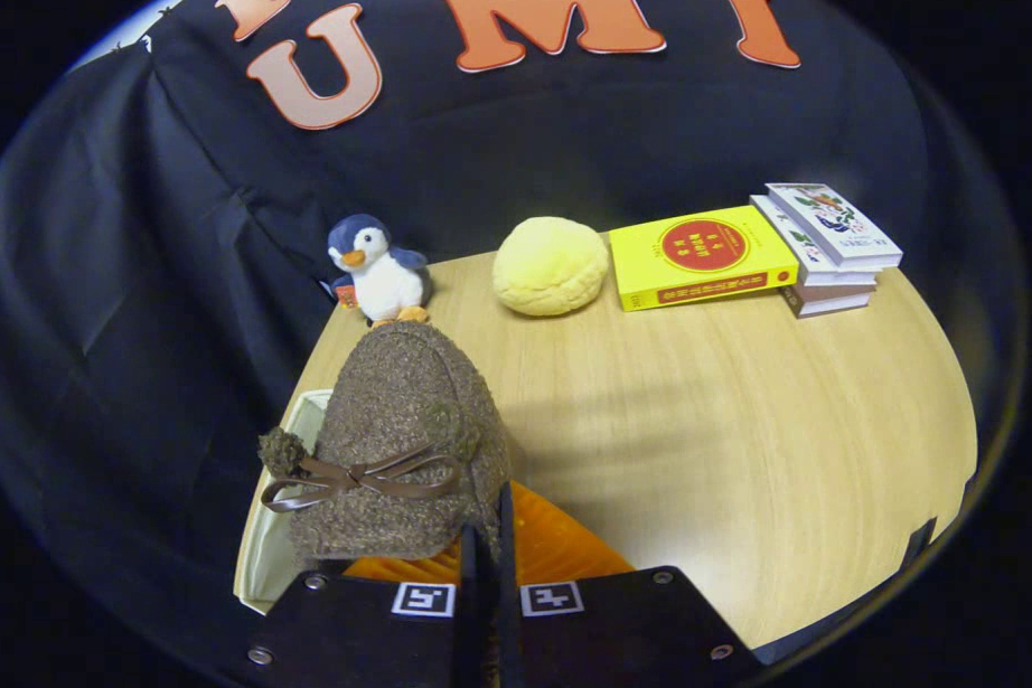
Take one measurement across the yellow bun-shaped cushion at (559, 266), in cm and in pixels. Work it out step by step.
True size ≈ 15.5 cm
Edge pixels: (494, 266), (608, 266)
Size in pixels = 608 − 494 = 114 px
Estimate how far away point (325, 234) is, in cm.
86.7
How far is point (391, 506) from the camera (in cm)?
10.6
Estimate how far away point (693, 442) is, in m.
0.333
